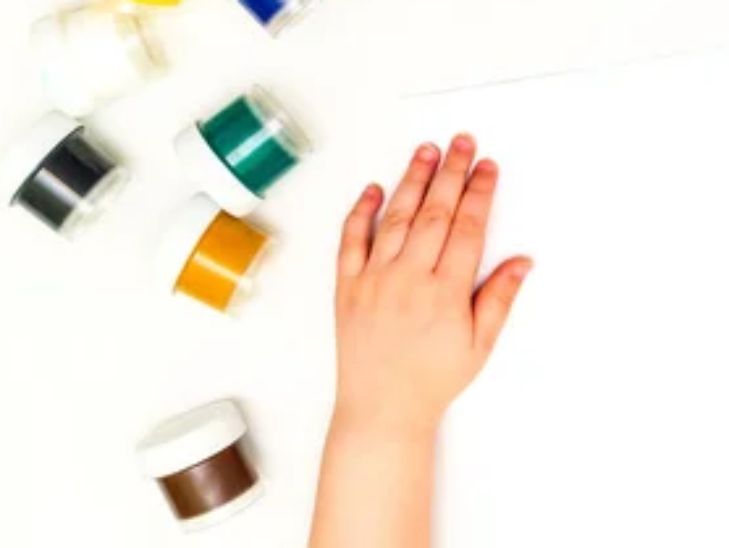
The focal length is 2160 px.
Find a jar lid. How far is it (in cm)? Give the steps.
Location: (190, 439)
Opposite edges: (140, 462), (242, 415)
Size in pixels = sqrt((242 - 140)^2 + (462 - 415)^2) = 112 px
True size ≈ 4.4 cm
Depth = focal length * true size / size in pixels = 2160 * 4.4 / 112 = 84.9 cm
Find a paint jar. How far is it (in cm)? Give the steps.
Location: (242, 150)
Opposite edges: (192, 179), (292, 121)
Size in pixels = sqrt((292 - 192)^2 + (179 - 121)^2) = 116 px
True size ≈ 4.5 cm
Depth = focal length * true size / size in pixels = 2160 * 4.5 / 116 = 83.8 cm
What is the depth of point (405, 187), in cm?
85.3
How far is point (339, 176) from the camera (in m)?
0.862
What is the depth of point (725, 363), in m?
0.850
